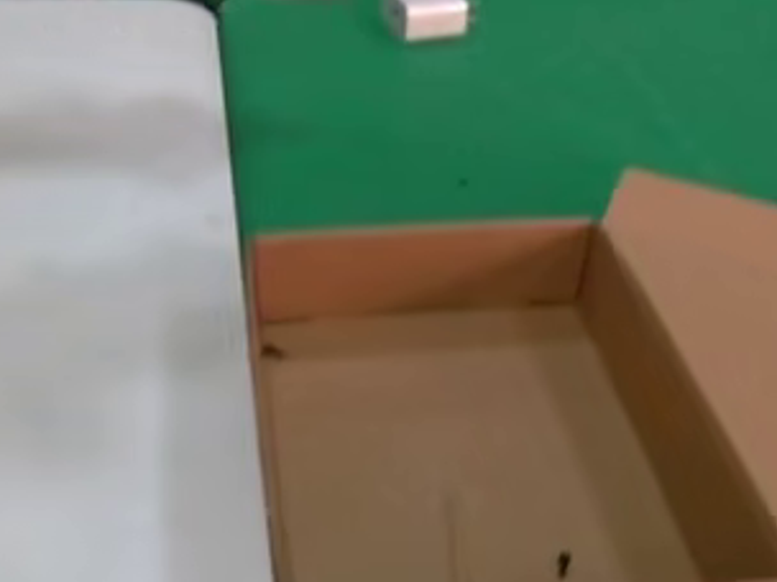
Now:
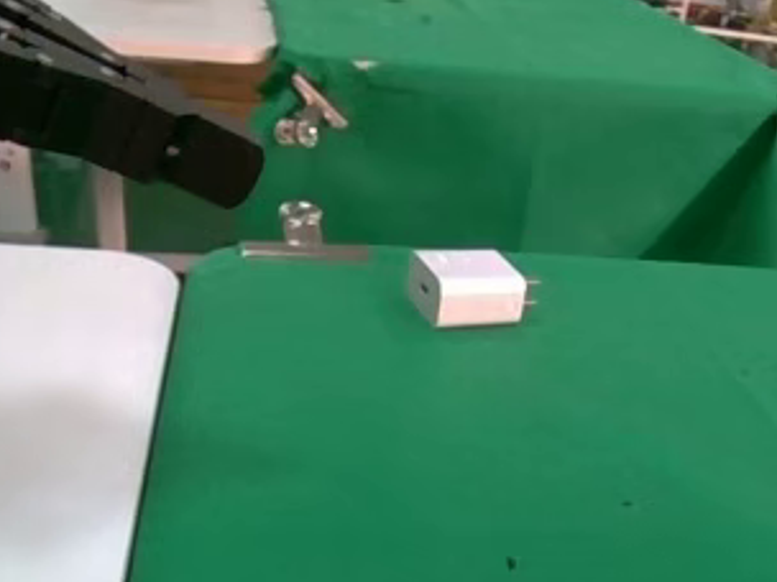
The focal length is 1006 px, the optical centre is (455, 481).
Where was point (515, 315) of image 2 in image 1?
[461, 29]
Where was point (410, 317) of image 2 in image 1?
[384, 35]
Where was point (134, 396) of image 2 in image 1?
[207, 98]
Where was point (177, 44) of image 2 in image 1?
out of view
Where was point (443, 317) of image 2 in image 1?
[409, 34]
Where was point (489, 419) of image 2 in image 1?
[445, 101]
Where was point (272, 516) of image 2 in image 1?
[313, 163]
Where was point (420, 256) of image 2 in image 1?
out of view
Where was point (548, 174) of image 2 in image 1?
out of view
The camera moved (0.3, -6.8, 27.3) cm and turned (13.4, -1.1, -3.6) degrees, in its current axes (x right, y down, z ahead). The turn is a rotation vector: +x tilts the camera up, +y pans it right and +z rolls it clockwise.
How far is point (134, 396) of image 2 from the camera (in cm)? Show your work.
Match in image 1: (207, 98)
Lens distortion: small
Without the rotation = (207, 98) rotated by (-13.4, 1.1, 3.6) degrees = (257, 337)
Parallax in x = 257 - 134 = 123 px
Pixels from centre = 257 - 455 = -198 px
Depth = (focal length * move right - pixels from centre * move ahead) / parallax = (1006 * 0.3 - (-198) * 27.3) / 123 = (301.8 - (-5405.4)) / 123 = 5707.2 / 123 = 46.4 cm
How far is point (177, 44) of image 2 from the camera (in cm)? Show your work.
Match in image 1: out of view, so can't triangulate
Depth by eye ≈ 100.4 cm
